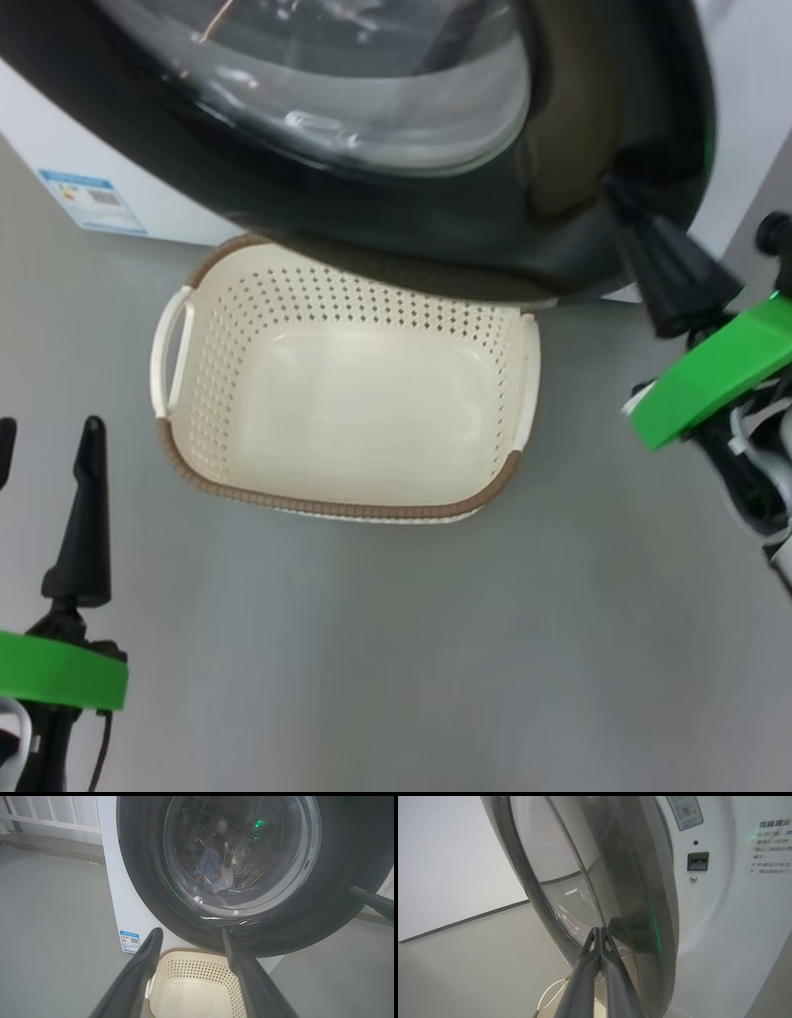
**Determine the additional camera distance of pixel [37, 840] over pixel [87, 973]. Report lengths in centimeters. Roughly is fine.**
47 centimeters

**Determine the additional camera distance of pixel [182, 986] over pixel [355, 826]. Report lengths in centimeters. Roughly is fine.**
28 centimeters

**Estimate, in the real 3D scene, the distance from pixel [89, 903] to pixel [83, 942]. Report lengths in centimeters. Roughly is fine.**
25 centimeters

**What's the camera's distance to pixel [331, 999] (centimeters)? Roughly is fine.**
54 centimeters

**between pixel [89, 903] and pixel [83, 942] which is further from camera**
pixel [89, 903]

